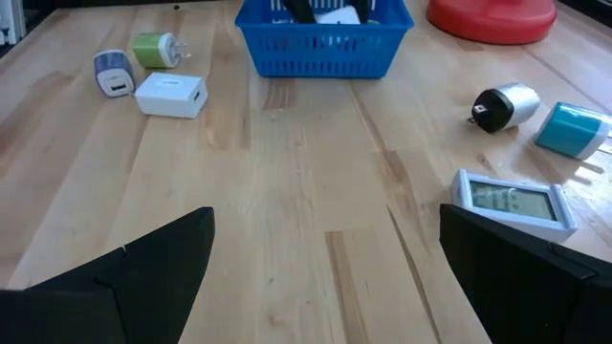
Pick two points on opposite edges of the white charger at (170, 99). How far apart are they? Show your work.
Actual size ≈ 3.7 cm
Edge pixels: (169, 115), (173, 74)
Size in pixels = √((173 - 169)² + (115 - 74)²) = 41 px
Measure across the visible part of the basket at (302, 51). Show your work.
Actual size ≈ 13.3 cm
Edge pixels: (245, 39), (402, 39)
Size in pixels = 402 - 245 = 157 px
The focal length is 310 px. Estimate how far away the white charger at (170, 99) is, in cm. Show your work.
Depth = focal length × actual size / size in pixels = 310 × 3.7 / 41 = 28.0 cm
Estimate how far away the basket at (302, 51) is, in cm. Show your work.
Depth = focal length × actual size / size in pixels = 310 × 13.3 / 157 = 26.3 cm
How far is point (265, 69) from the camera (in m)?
0.29
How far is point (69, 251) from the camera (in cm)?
18.4
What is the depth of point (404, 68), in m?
0.32
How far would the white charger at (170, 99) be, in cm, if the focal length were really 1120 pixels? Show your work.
Depth = focal length × actual size / size in pixels = 1120 × 3.7 / 41 = 101.1 cm
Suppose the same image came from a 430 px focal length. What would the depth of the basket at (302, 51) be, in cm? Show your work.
Depth = focal length × actual size / size in pixels = 430 × 13.3 / 157 = 36.4 cm
